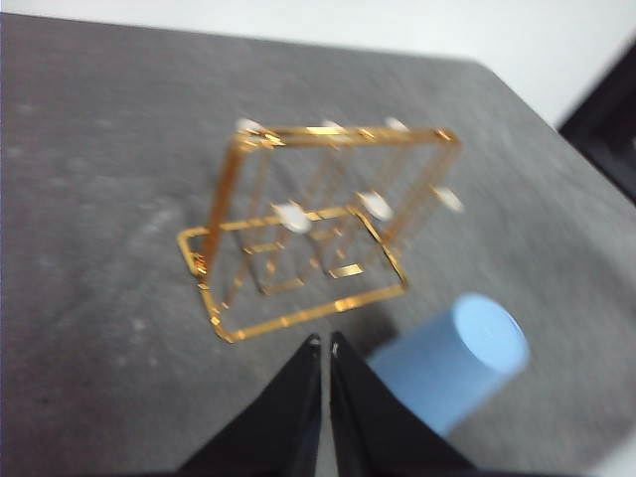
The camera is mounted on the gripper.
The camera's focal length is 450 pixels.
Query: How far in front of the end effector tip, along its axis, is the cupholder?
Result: 20.6 centimetres
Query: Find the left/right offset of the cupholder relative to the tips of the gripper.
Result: left by 2.0 centimetres
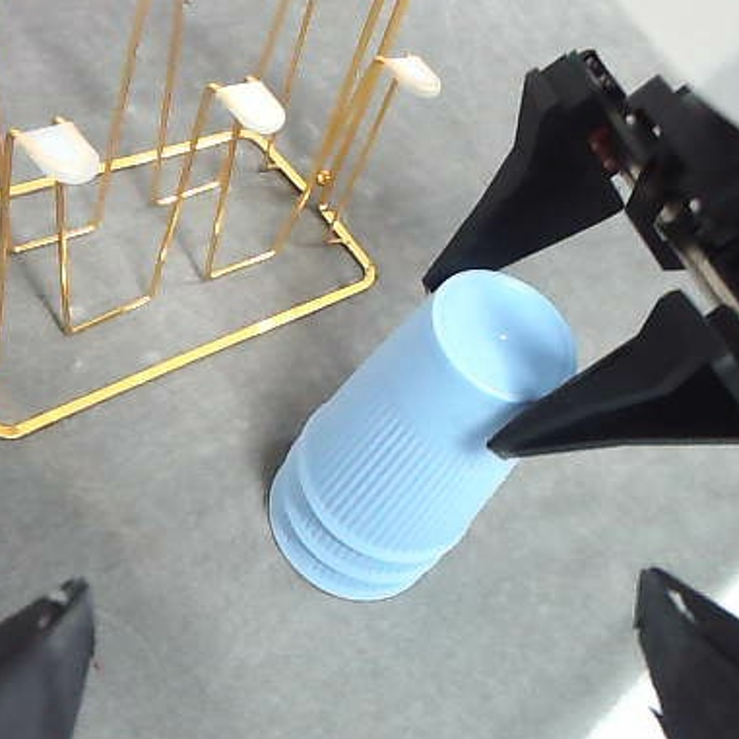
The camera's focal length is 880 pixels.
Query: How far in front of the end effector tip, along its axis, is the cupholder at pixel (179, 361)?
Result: 31.3 centimetres
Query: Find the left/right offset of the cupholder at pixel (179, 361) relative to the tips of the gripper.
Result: left by 9.5 centimetres
